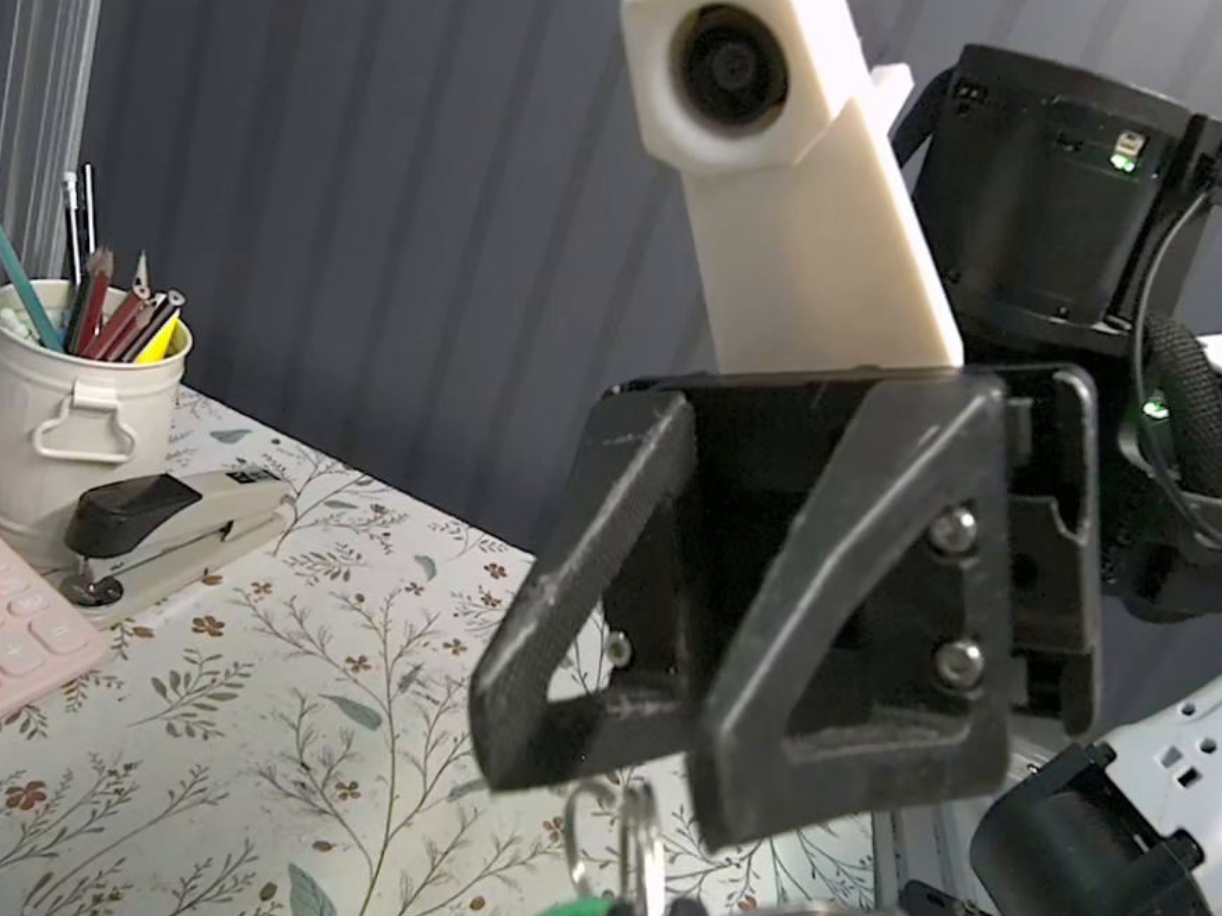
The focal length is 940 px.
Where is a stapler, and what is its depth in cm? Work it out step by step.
Position in the image: (151, 532)
Endpoints: (142, 477), (194, 580)
Apparent size = √((194 − 142)² + (580 − 477)²) = 115 px
Actual size ≈ 6.3 cm
Distance from the camera = focal length × actual size ÷ apparent size = 940 × 6.3 ÷ 115 = 51.5 cm
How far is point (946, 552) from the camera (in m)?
0.161
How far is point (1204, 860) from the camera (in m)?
0.357
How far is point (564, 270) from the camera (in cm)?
68.3
